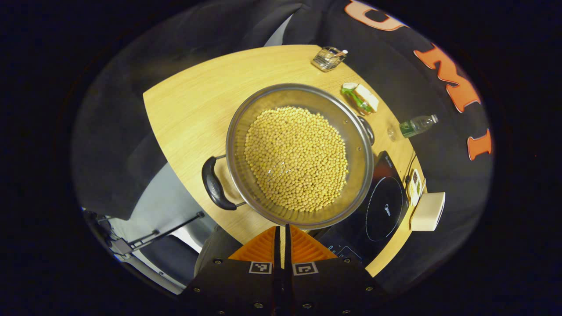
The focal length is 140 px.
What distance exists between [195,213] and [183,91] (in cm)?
77.5

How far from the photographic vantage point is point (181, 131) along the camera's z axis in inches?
7.82

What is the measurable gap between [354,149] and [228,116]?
0.811 ft

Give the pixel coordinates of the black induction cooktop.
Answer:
[382, 206]

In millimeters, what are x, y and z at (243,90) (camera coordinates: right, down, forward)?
(-80, -168, 259)

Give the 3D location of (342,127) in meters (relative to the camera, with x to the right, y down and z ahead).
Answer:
(0.124, -0.074, 0.254)

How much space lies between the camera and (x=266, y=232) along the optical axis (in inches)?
4.61

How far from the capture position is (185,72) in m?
0.227

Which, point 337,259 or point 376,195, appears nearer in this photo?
point 337,259

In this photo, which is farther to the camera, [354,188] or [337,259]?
[354,188]

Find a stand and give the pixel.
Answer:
(149, 237)

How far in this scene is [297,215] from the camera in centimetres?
20.0

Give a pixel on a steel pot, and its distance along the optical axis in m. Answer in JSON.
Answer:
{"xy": [300, 156], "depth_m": 0.242}

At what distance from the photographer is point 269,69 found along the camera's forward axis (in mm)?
303

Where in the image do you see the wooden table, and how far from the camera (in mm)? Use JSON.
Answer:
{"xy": [193, 105], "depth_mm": 216}

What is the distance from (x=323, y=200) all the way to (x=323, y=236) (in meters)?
0.071

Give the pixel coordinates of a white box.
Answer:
(428, 211)

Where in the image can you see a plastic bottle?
[417,125]

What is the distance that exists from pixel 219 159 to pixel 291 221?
0.155 meters

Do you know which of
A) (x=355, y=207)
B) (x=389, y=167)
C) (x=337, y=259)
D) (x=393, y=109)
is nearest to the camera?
(x=337, y=259)

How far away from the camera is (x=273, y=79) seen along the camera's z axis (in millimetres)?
293

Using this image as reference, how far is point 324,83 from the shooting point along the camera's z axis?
0.345m

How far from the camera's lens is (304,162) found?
0.241 m
